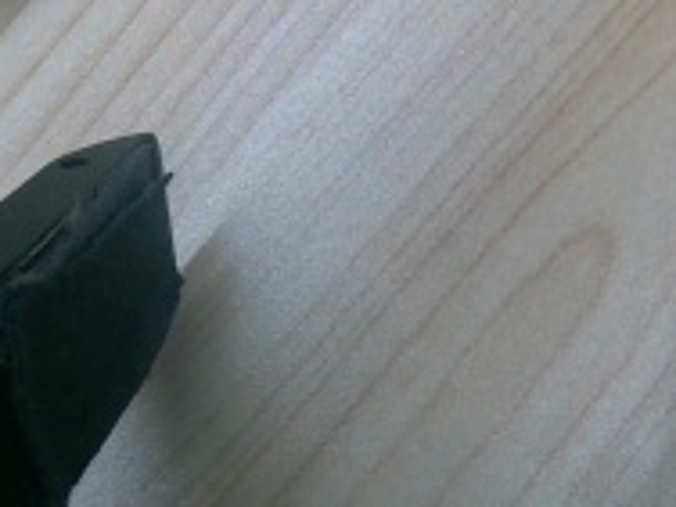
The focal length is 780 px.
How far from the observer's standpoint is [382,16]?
116mm

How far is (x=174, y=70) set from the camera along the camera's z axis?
11.7 cm

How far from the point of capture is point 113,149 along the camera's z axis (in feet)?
0.291

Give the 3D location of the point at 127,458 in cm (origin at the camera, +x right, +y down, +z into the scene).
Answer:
(-2.5, 2.4, 9.9)

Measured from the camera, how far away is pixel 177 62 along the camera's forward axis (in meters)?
0.117

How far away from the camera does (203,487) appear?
0.317 feet

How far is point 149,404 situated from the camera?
10.1 centimetres

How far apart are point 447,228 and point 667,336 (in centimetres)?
3.1

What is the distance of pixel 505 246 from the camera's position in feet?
0.334

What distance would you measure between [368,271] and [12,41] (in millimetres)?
66

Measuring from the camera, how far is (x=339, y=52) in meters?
0.115

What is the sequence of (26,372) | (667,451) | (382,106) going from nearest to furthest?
(26,372)
(667,451)
(382,106)

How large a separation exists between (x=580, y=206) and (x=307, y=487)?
0.050 meters

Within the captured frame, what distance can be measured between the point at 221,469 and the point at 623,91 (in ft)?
0.243

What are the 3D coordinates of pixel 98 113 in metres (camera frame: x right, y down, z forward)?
(-0.034, -0.020, 0.116)

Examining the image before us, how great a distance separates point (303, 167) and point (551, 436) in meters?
0.048

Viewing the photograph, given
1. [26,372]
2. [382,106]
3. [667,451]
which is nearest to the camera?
[26,372]

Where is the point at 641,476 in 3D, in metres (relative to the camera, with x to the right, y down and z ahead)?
(0.036, 0.026, 0.090)

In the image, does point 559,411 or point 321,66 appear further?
point 321,66

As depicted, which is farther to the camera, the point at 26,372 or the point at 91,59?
the point at 91,59

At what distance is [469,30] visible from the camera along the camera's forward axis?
0.114 metres

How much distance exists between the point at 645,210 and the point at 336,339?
0.045 meters

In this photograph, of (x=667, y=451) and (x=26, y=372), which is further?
(x=667, y=451)
